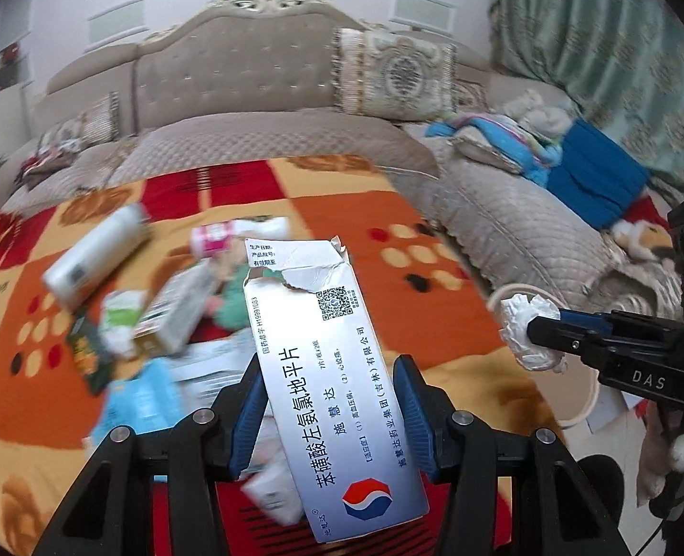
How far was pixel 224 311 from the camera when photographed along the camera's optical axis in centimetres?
24.7

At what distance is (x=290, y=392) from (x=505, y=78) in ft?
7.402

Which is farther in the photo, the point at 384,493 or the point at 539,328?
the point at 539,328

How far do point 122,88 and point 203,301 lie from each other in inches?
67.77

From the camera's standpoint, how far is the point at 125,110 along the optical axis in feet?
3.634

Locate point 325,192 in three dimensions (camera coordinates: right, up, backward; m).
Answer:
(-0.027, 0.141, -0.469)

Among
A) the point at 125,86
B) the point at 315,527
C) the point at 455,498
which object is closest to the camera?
the point at 455,498

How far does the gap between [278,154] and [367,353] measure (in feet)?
3.390

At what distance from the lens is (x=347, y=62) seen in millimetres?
1174

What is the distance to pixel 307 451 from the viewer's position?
0.086 m

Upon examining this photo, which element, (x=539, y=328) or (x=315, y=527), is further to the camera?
(x=539, y=328)

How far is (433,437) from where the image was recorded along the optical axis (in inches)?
2.73

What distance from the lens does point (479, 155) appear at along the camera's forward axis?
1000 mm

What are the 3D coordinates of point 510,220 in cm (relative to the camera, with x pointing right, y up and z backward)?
(55.8, 19.5, -85.0)

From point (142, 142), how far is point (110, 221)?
1086mm

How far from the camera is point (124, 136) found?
3.888ft

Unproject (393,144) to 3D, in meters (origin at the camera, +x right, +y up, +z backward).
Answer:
(0.213, 0.547, -1.108)

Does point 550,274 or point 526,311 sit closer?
point 526,311

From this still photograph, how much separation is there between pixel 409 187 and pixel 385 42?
801mm

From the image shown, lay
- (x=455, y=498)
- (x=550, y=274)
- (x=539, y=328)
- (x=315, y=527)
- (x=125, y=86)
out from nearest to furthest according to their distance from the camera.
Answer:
(x=455, y=498) → (x=315, y=527) → (x=539, y=328) → (x=550, y=274) → (x=125, y=86)

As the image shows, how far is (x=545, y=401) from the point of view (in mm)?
231

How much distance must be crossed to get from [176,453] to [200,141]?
117.1cm

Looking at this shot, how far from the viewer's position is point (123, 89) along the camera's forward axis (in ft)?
3.390
